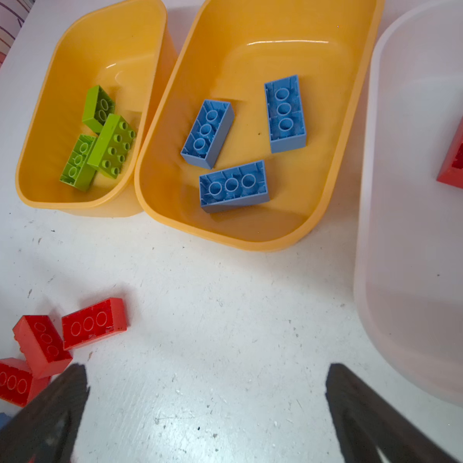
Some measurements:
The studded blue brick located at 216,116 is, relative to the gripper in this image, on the right.
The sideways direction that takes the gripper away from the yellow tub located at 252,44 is left.
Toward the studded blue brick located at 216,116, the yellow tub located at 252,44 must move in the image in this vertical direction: down.
